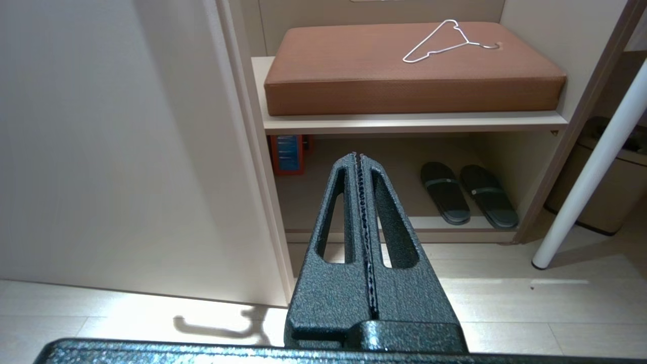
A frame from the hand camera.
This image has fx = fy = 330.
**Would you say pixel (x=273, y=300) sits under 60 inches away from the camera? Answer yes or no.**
yes

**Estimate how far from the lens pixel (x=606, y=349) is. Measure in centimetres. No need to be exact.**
74 centimetres or so.

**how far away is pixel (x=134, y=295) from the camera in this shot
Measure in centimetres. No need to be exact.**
Around 91 centimetres.

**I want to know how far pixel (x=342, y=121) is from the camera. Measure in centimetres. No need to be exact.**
Its depth is about 77 centimetres.

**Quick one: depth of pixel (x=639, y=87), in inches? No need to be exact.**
Maybe 22 inches.

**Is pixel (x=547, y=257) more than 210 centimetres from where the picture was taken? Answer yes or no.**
no

